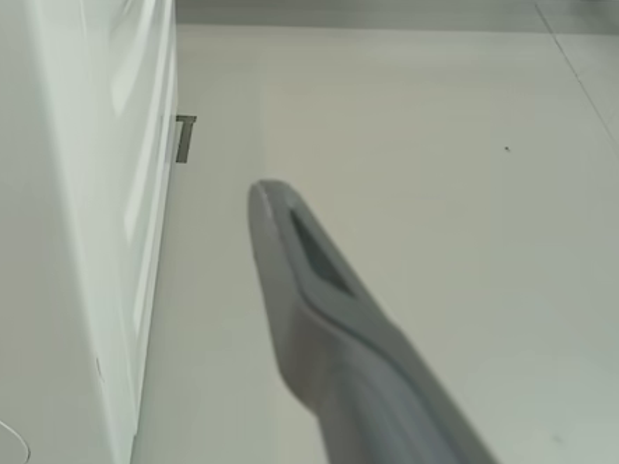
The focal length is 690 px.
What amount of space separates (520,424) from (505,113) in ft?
1.123

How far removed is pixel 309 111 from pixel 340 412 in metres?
0.642

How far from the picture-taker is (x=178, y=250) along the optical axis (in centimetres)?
55.2

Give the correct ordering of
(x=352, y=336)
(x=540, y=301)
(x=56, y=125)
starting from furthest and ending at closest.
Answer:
(x=540, y=301) > (x=56, y=125) > (x=352, y=336)

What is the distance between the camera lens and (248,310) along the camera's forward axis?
1.706ft

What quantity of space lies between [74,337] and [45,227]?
6.6cm

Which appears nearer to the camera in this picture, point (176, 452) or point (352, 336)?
point (352, 336)

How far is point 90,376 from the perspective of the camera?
0.295 meters

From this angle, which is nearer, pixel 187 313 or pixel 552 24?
pixel 187 313

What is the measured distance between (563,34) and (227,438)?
628 millimetres

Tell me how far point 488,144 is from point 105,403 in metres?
0.483

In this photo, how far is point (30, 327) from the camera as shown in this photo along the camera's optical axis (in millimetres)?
267

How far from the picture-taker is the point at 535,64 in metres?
0.807

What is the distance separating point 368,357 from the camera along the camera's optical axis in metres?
0.083

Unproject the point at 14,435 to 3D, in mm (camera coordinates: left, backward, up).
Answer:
(146, -328, -105)

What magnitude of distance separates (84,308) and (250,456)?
0.697ft

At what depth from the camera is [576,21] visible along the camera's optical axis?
881mm

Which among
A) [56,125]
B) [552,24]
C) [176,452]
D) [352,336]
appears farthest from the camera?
[552,24]

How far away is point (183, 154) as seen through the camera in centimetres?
63.9

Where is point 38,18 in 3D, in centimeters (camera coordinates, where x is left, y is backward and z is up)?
(7.2, -17.6, 5.9)

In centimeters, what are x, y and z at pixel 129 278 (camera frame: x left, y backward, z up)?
(9.6, -36.9, -2.7)

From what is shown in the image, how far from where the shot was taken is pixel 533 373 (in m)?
0.520

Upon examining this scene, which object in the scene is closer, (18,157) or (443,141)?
(18,157)
